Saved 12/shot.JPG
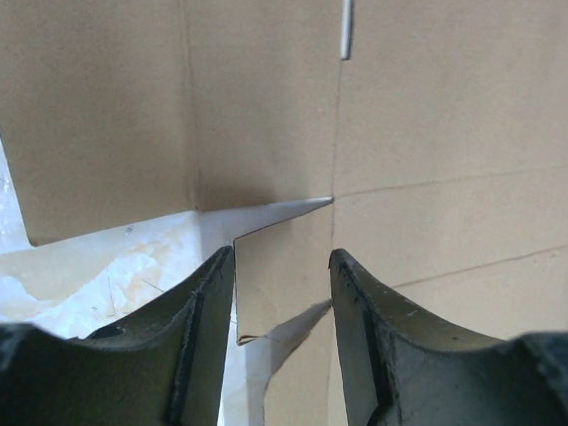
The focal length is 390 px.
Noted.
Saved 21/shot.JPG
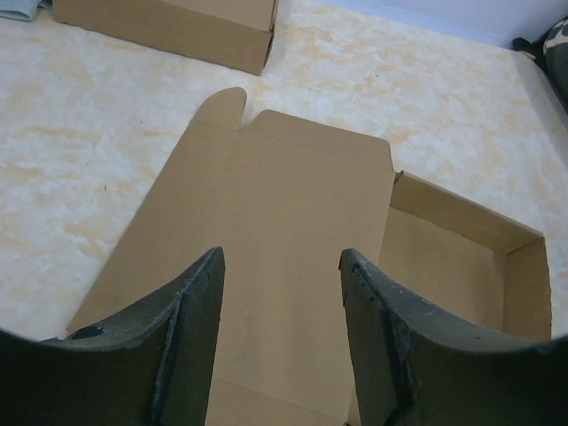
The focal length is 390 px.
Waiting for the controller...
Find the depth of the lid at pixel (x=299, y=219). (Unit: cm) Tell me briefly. Maybe 38.3 cm.
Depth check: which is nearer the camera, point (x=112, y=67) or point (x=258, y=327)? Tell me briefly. That's point (x=258, y=327).
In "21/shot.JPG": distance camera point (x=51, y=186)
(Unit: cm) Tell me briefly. About 37.6 cm.
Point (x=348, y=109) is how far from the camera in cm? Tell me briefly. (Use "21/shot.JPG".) I'd say 52.6 cm.
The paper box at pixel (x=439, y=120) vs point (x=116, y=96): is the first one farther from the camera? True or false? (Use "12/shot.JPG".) True.
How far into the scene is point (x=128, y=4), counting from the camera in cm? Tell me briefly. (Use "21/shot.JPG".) Depth: 44.3 cm.
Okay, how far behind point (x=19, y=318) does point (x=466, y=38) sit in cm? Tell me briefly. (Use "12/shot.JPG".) Close to 2.3 cm.
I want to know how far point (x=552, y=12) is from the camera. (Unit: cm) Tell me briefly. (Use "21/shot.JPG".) It's about 67.2 cm away.
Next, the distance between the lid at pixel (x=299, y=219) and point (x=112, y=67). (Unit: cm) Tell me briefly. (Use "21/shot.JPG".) It's about 29.3 cm.
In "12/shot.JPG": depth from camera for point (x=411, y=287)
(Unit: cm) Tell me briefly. Somewhere near 22.8 cm.
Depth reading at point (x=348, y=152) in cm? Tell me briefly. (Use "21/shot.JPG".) Looks like 42.8 cm.
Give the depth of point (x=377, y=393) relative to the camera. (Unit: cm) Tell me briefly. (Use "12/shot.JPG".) 7.8 cm.
